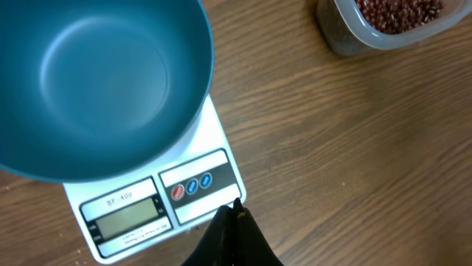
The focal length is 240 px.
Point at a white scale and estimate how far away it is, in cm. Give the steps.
Pixel: (136, 207)
Edges: (78, 223), (229, 147)
Span in pixels = sqrt((229 - 78)**2 + (223 - 147)**2) = 169 px
Actual span ~ 15.3 cm
Distance = focal length * actual span / span in pixels = 240 * 15.3 / 169 = 21.7 cm
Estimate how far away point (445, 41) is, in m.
0.329
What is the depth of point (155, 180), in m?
0.226
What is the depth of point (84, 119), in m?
0.204
